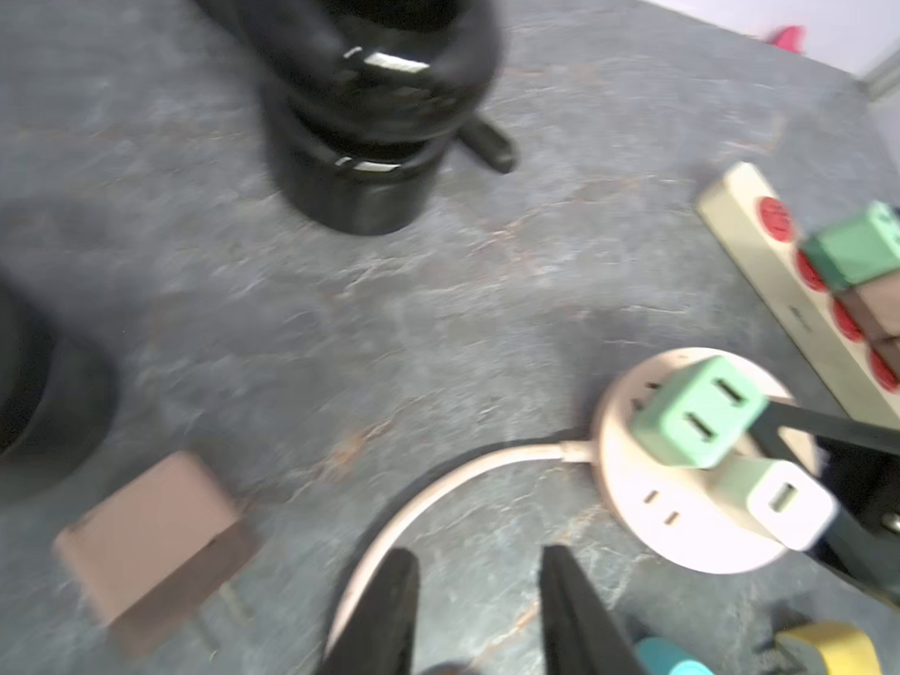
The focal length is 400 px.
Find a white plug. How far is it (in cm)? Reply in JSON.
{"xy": [767, 493], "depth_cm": 15.8}
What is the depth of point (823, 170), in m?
0.428
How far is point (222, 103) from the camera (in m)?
0.211
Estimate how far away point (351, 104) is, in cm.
14.0
